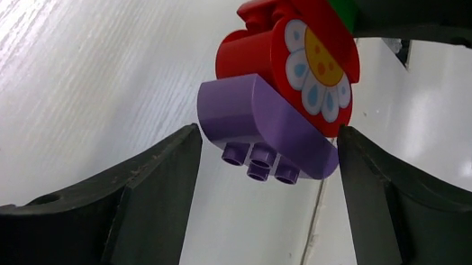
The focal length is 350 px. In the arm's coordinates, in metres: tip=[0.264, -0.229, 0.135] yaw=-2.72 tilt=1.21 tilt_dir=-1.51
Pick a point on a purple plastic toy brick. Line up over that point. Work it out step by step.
Purple plastic toy brick: at (247, 119)
Going straight down, the gripper lands at: (267, 134)
Gap right in the image ~ -0.025 m
Gap up in the image ~ 0.003 m
Image right, in the arm's axes = (cos(yaw), sin(yaw)) = (cos(-2.72), sin(-2.72)) = (-0.912, -0.409)
Image up, in the arm's axes = (-sin(yaw), cos(yaw)) = (0.409, -0.912)
Move = gap right * image right + gap up * image up = -0.025 * (-0.912, -0.409) + 0.003 * (0.409, -0.912) = (0.024, 0.007) m
New position = tip + move = (0.264, -0.229) + (0.024, 0.007) = (0.288, -0.222) m
Distance to move = sqrt(0.024**2 + 0.007**2) = 0.025 m
Lined up before moving (within 0.02 m)? 0.025 >= 0.02, so no
